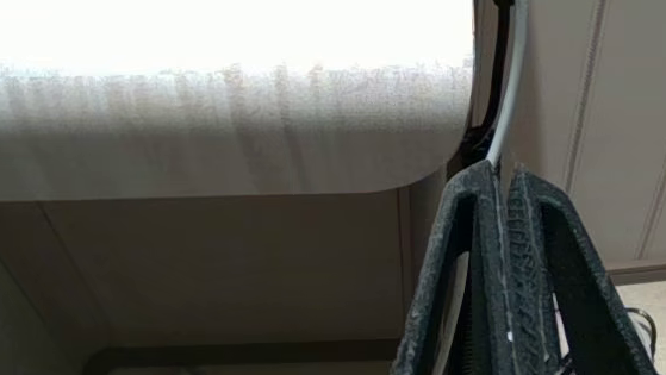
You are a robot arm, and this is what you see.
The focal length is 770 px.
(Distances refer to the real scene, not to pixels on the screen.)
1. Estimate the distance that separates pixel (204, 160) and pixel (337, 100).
2.3 inches
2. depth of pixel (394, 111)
11.2 inches
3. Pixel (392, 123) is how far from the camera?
11.3 inches
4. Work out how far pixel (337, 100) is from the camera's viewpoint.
11.2 inches
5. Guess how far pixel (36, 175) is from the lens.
12.8 inches
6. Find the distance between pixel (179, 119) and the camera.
11.6 inches
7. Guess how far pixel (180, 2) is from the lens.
11.8 inches
